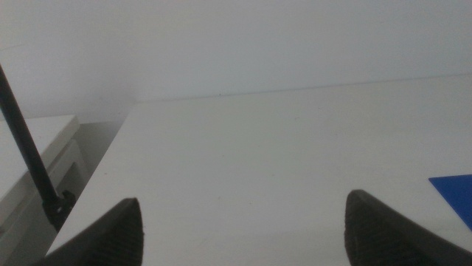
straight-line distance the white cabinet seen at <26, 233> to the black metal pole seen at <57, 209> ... 0.065 meters
